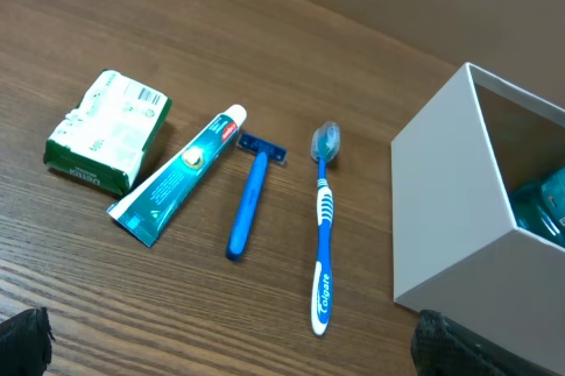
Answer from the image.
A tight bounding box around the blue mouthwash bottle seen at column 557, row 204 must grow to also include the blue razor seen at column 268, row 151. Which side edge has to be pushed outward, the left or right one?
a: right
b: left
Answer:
b: left
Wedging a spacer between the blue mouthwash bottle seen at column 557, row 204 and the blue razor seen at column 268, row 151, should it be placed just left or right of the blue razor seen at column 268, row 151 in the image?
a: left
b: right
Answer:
b: right
